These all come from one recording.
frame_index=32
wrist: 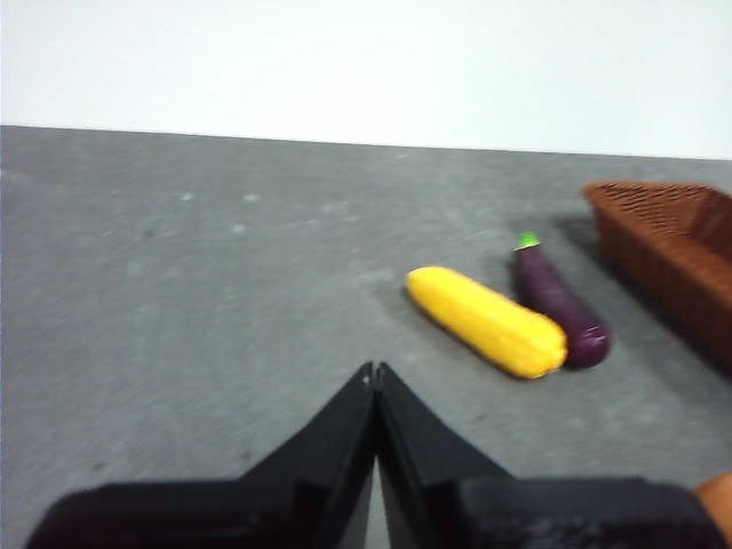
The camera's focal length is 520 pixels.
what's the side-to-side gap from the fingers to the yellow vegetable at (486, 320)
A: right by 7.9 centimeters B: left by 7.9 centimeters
A
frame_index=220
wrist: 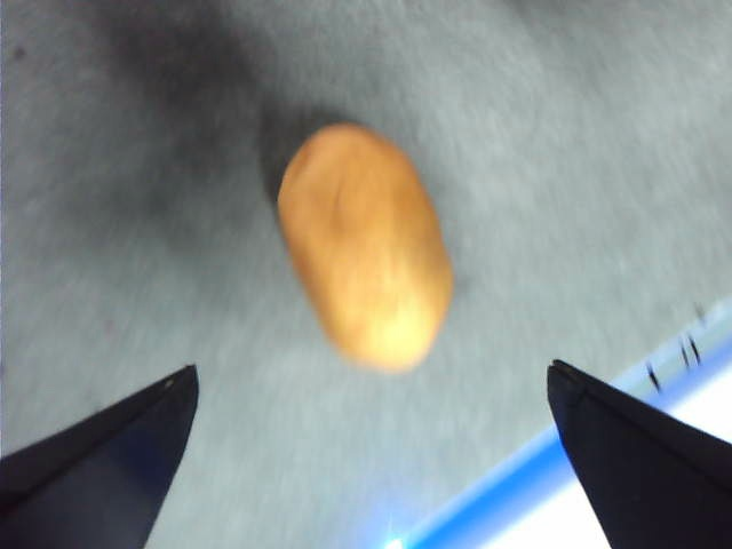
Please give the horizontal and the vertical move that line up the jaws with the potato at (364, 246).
Left by 0.3 centimeters, up by 2.0 centimeters.
